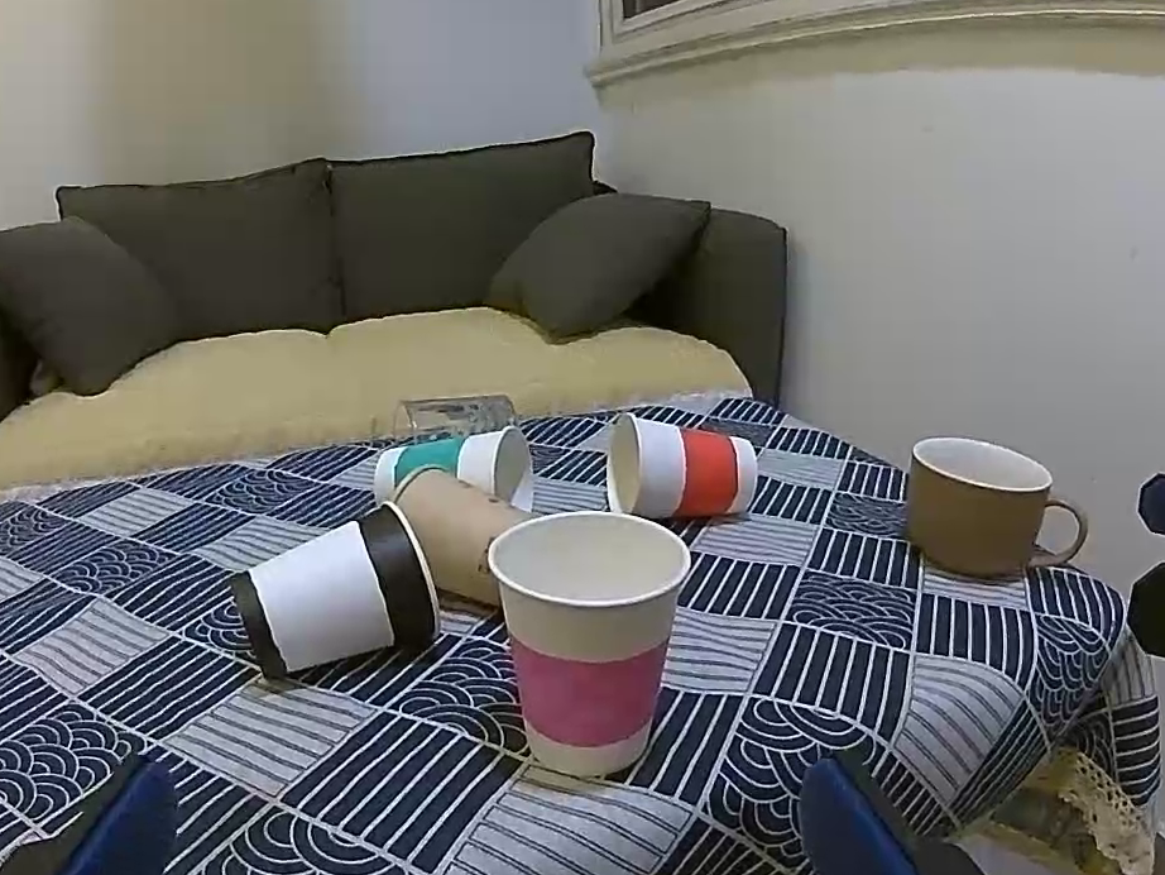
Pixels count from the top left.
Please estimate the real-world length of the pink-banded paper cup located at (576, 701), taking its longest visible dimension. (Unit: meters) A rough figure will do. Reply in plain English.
From one end to the other, the pink-banded paper cup located at (576, 701) is roughly 0.11 meters.
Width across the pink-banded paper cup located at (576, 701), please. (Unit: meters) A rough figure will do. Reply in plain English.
To grasp the pink-banded paper cup located at (576, 701), the gripper must open about 0.06 meters.
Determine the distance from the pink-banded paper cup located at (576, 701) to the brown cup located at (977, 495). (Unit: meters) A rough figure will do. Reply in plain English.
The real-world distance between the pink-banded paper cup located at (576, 701) and the brown cup located at (977, 495) is approximately 0.30 meters.
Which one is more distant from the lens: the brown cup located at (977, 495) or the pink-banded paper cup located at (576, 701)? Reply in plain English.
Of the brown cup located at (977, 495) and the pink-banded paper cup located at (576, 701), the more remote from the camera is the brown cup.
